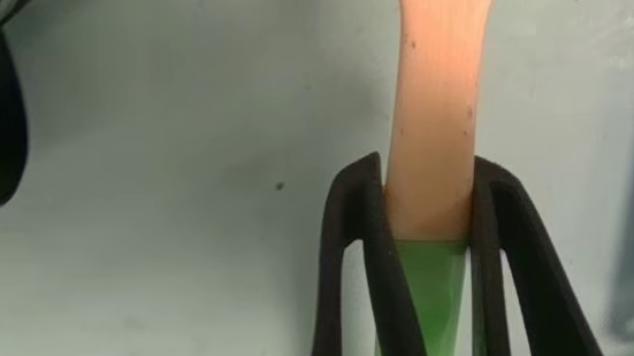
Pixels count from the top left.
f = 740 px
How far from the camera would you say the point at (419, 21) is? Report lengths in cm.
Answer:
Roughly 10.0 cm
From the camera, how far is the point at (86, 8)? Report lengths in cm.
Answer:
Roughly 13.5 cm
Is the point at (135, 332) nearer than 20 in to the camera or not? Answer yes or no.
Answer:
Yes
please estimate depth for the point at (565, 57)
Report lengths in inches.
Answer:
Roughly 5.5 in
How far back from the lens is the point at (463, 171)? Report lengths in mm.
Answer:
Roughly 108 mm
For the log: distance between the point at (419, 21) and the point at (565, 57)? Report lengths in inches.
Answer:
Roughly 2.0 in
